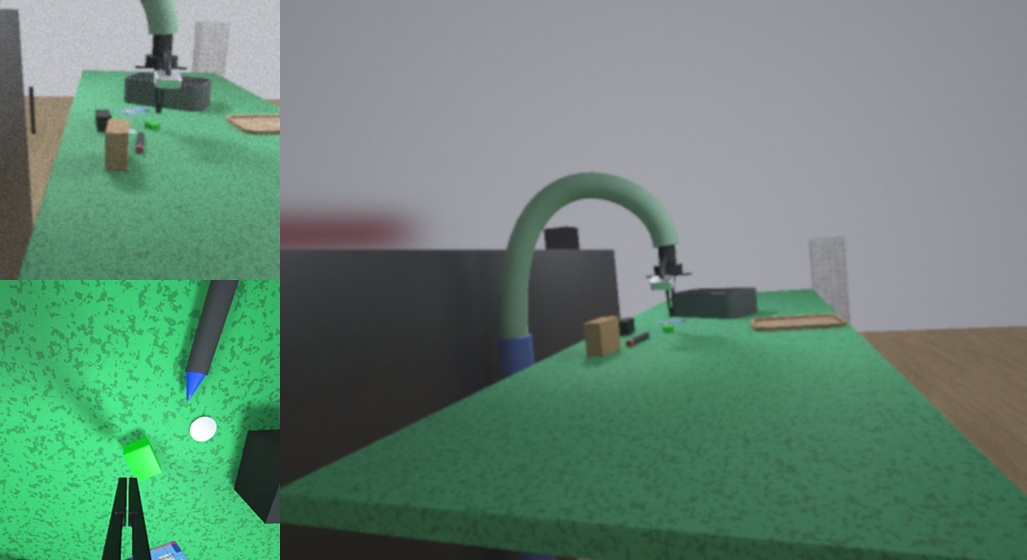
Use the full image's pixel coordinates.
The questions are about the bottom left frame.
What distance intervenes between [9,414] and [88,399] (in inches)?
2.88

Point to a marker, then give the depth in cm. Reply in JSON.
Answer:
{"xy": [208, 332], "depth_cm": 9.9}

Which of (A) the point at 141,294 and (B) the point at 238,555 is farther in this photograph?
(B) the point at 238,555

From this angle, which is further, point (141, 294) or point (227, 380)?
point (227, 380)

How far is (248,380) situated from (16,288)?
0.638ft

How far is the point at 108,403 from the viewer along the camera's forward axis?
125mm

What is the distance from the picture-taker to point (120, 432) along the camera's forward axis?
0.442ft

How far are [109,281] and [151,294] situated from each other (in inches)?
1.22

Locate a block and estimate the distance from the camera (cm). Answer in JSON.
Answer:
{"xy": [141, 459], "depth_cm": 12.7}

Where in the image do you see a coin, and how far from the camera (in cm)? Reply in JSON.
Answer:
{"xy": [203, 428], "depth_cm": 13.8}

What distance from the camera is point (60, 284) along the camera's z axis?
0.095 metres

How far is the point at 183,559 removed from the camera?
0.666 ft

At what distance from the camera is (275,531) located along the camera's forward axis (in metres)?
0.198

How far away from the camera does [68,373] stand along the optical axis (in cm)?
11.4

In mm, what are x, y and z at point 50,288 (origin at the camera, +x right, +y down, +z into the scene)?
(-64, -93, 95)

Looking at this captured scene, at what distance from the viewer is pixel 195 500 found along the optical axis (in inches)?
6.70

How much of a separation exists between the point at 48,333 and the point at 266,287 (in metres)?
0.165

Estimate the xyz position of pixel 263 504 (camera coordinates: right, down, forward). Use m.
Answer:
(0.109, 0.075, 0.133)

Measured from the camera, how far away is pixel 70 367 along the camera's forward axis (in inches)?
4.43

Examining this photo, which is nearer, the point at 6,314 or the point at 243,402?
the point at 6,314
